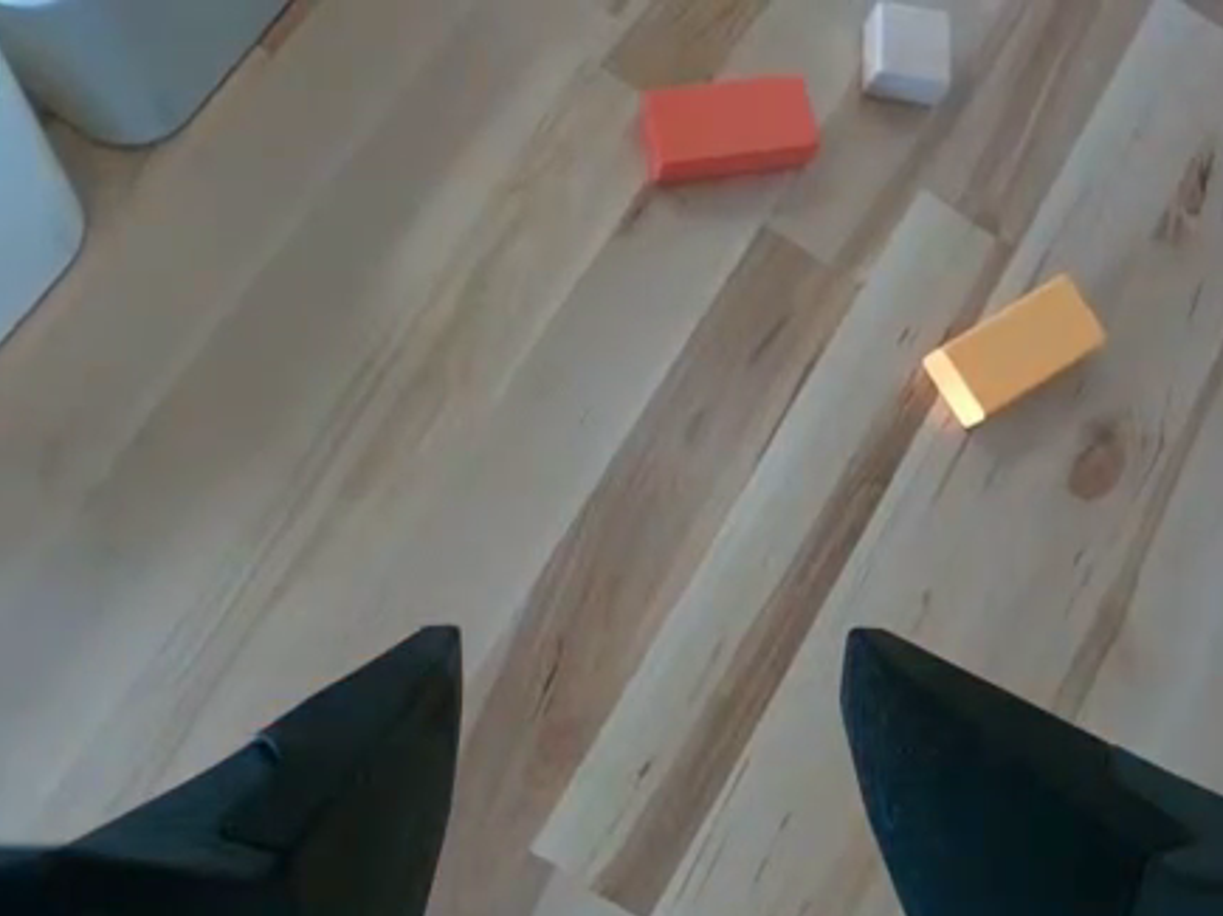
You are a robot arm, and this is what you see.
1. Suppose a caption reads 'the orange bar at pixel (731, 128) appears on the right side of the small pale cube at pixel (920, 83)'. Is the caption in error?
yes
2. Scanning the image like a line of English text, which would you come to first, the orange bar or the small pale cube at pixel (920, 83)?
the orange bar
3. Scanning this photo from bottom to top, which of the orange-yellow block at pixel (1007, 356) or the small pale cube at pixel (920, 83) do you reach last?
the small pale cube
